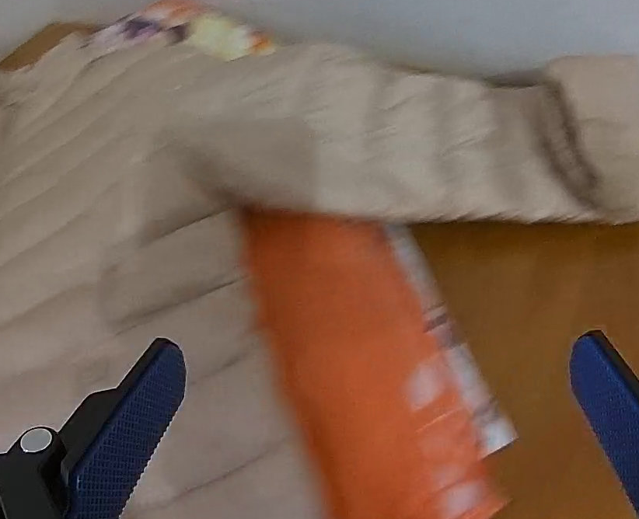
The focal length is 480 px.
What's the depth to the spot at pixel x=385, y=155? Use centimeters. 25.5 cm.
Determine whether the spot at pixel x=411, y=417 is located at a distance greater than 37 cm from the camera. No.
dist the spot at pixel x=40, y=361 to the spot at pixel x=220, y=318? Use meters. 0.099 m.
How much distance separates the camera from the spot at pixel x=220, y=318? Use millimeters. 225 mm.
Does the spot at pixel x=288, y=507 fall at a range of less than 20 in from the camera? Yes.
